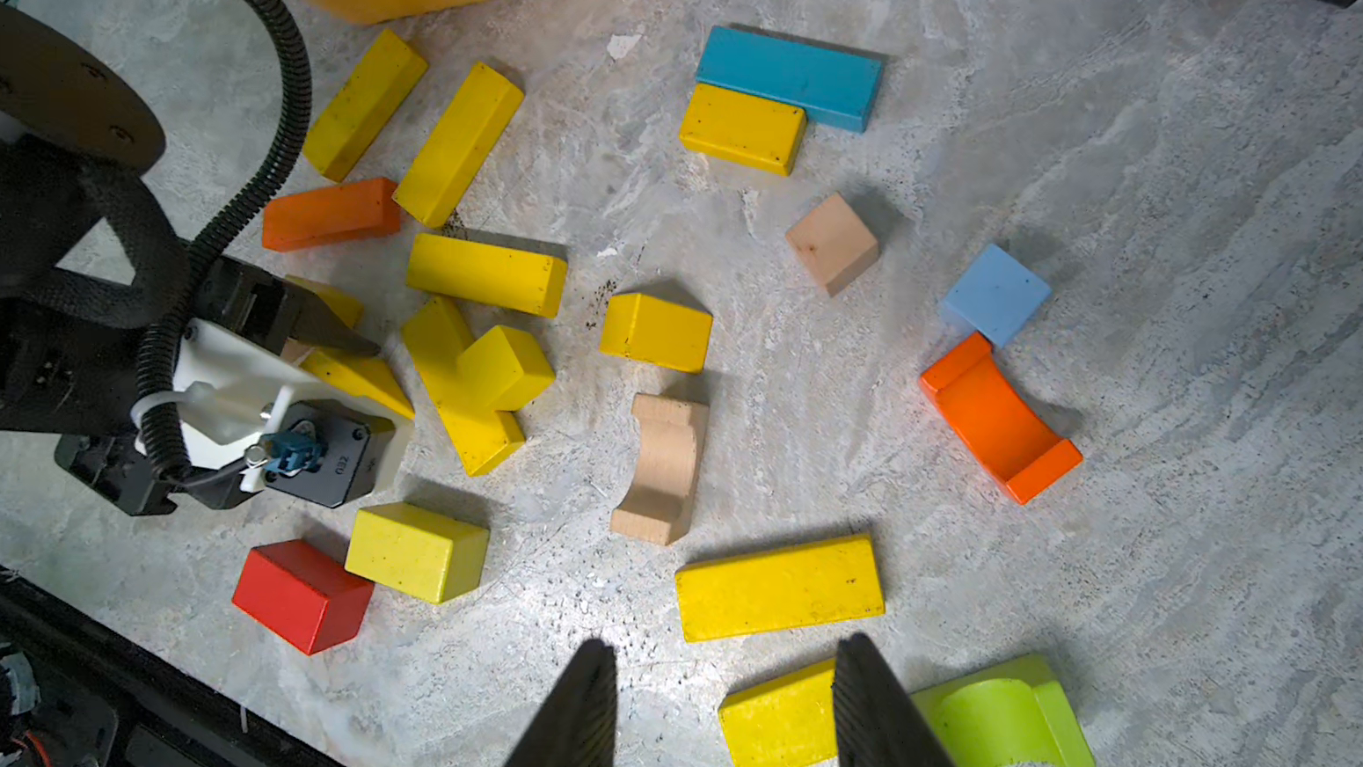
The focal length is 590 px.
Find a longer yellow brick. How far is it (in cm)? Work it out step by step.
Pixel: (793, 587)
Edges: (680, 608), (876, 573)
Span in the image = √((876 − 680)² + (608 − 573)²) = 199 px
Actual span ≈ 8.9 cm
Distance = focal length × actual span / span in the image = 590 × 8.9 / 199 = 26.4 cm
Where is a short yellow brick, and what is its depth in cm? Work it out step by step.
Pixel: (652, 330)
Edges: (605, 319), (708, 343)
Span in the image = √((708 − 605)² + (343 − 319)²) = 106 px
Actual span ≈ 5.2 cm
Distance = focal length × actual span / span in the image = 590 × 5.2 / 106 = 28.9 cm
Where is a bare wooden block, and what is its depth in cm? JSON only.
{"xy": [652, 517], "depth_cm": 26.9}
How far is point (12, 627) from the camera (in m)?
0.385
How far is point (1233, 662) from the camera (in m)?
0.233
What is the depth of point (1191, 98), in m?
0.264
